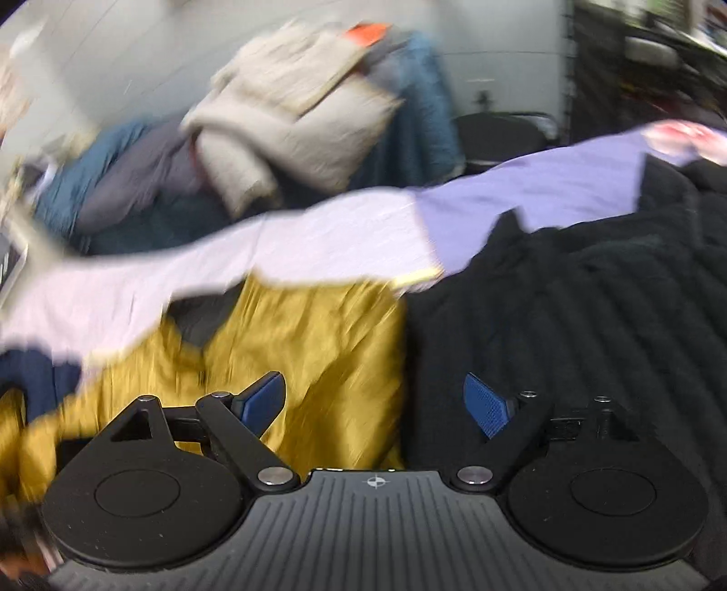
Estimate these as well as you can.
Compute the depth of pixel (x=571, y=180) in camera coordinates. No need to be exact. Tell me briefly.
Looking through the camera, pixel (x=571, y=180) is about 33 cm away.
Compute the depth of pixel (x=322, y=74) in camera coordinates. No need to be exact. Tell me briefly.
Looking through the camera, pixel (x=322, y=74) is about 54 cm away.
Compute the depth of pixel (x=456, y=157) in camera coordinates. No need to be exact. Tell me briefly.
Looking through the camera, pixel (x=456, y=157) is about 73 cm away.
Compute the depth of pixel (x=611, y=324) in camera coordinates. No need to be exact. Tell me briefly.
Looking through the camera, pixel (x=611, y=324) is about 17 cm away.
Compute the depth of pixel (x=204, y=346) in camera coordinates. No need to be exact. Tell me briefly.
Looking through the camera, pixel (x=204, y=346) is about 33 cm away.
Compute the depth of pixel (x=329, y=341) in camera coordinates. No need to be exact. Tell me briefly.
Looking through the camera, pixel (x=329, y=341) is about 29 cm away.
